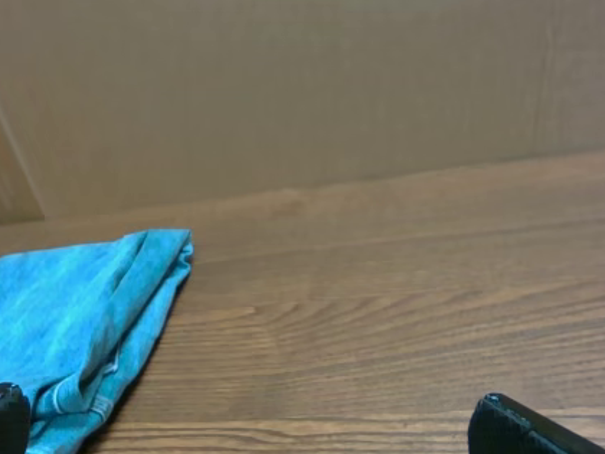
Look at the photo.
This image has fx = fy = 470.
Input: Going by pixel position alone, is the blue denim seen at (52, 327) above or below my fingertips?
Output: above
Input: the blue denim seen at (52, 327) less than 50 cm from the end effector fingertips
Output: yes
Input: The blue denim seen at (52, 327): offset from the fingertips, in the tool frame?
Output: left by 16.2 cm, then down by 15.3 cm, then forward by 23.7 cm
